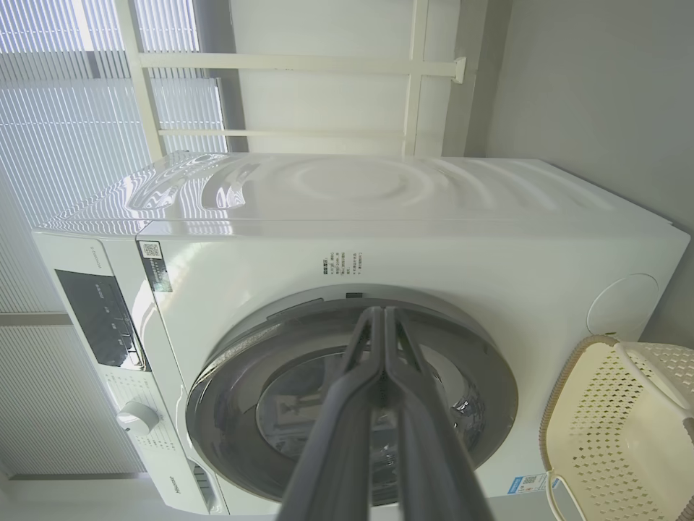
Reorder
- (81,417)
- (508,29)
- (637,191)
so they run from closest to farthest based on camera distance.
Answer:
(637,191), (508,29), (81,417)

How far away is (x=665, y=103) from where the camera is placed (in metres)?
0.45

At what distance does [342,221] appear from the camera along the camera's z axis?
0.42 meters

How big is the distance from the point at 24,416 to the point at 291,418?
182.7 cm

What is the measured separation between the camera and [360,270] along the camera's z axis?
0.41 meters

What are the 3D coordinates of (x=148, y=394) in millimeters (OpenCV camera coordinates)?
(-282, 191, 509)

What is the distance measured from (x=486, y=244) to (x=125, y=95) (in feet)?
3.77

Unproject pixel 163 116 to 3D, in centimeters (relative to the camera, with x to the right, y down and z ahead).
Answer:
(-54.5, -42.4, 106.0)

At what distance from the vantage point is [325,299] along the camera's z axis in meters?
0.41

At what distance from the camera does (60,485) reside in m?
1.82

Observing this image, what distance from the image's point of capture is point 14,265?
1293 mm

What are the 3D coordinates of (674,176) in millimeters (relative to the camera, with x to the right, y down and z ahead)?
(448, -115, 439)

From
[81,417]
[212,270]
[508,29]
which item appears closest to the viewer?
[212,270]

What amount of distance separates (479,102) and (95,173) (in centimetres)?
120.0

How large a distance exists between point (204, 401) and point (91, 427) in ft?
5.58

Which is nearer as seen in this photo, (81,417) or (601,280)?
(601,280)

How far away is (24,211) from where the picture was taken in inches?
47.40

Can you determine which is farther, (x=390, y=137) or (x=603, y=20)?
(x=390, y=137)

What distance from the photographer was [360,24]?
0.97m

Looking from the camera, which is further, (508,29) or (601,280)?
(508,29)

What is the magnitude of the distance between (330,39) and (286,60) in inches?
5.66

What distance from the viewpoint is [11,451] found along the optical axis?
68.38 inches

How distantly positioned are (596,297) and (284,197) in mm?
437
